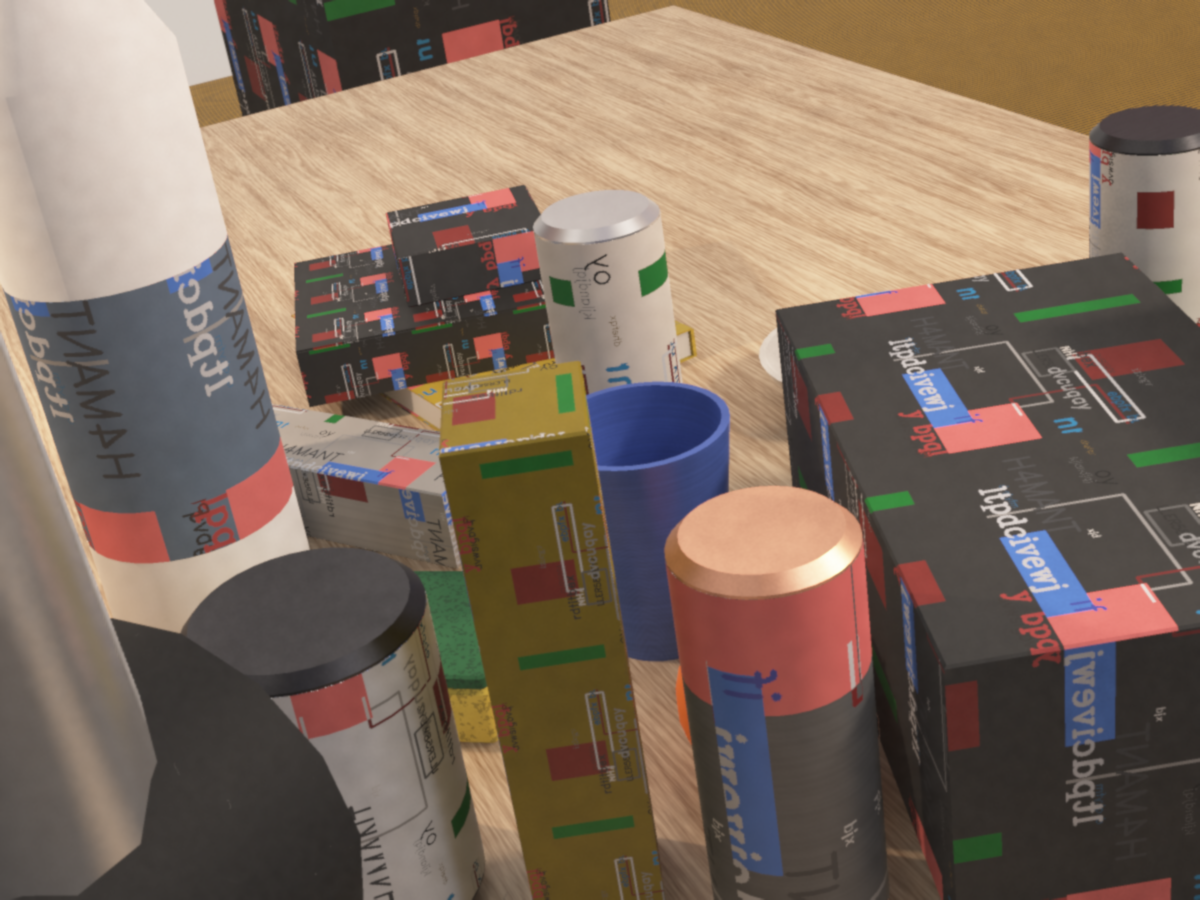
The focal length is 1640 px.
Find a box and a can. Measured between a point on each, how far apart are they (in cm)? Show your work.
Box: at (550, 630), depth ≈ 44.3 cm
Can: at (780, 695), depth ≈ 43.2 cm
Difference across the image ≈ 6.3 cm
Depth difference = 44.3 − 43.2 = 1.1 cm
Straight-line distance = √(difference across the image² + depth difference²) = √(6.3² + 1.1²) = 6.4 cm
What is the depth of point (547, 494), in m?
0.423
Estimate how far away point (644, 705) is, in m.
0.599
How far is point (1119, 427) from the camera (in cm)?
52.8
